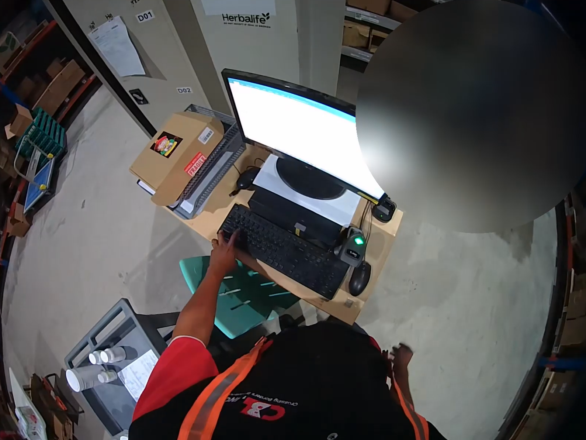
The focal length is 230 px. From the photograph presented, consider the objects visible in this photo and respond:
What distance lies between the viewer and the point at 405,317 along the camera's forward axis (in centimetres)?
132.9

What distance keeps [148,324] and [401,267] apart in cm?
149.0

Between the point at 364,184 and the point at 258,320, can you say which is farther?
the point at 258,320

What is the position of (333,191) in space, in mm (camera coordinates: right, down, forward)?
(129, -90, 709)

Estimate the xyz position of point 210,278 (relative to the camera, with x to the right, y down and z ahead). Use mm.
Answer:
(-206, 149, 535)

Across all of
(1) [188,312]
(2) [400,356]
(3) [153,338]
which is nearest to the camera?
(1) [188,312]

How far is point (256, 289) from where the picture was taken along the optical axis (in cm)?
102.9

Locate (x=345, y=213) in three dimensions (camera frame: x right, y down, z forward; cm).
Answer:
(15.9, -1.9, 68.3)

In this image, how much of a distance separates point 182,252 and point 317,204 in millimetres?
1253

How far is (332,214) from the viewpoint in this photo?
2.241 ft

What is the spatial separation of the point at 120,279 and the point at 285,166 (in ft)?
5.30

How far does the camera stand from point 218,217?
2.506ft

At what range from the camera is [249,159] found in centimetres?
84.7

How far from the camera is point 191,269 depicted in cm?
66.4

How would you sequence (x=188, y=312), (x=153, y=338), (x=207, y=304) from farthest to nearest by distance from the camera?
(x=153, y=338) > (x=207, y=304) > (x=188, y=312)

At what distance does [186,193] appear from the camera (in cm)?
65.9

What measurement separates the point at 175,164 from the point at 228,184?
23.8 centimetres

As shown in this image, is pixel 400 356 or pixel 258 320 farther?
pixel 258 320

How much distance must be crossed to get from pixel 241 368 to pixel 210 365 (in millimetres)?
56

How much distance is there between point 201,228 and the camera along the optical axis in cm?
74.8

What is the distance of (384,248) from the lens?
750 mm

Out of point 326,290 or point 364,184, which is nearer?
point 364,184

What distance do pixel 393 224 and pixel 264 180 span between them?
481 millimetres
